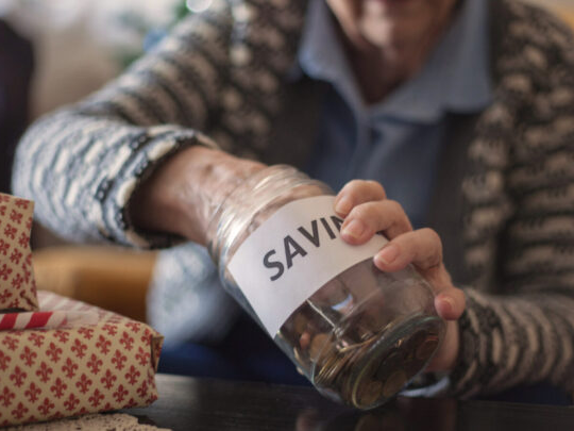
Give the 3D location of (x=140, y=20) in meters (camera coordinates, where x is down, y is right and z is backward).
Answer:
(-0.68, -0.51, -2.40)

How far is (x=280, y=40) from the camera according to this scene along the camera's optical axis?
88 centimetres

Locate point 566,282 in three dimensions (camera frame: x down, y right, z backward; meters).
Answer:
(0.07, 0.31, -0.73)

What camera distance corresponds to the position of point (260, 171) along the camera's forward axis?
43 centimetres

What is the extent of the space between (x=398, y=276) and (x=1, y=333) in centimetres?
20

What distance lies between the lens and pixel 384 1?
744 millimetres

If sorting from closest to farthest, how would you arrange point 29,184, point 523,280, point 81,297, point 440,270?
point 440,270
point 29,184
point 523,280
point 81,297

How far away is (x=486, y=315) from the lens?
552 mm

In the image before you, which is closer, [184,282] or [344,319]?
[344,319]

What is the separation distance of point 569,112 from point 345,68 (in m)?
0.28

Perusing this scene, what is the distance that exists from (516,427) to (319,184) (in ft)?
0.57

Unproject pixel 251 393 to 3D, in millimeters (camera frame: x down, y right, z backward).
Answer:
(108, -21, -410)

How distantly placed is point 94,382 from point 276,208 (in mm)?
132

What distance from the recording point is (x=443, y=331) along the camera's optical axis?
1.28 ft

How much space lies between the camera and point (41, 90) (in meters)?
2.53

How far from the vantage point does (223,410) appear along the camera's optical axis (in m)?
0.38

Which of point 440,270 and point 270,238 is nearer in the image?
point 270,238

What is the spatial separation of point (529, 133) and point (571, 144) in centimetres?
5

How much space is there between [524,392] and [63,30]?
7.79 feet

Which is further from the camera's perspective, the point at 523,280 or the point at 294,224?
the point at 523,280

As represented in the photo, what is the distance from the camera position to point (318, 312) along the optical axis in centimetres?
35

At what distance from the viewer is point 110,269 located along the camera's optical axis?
1.36 m

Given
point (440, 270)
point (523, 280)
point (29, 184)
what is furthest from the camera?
point (523, 280)
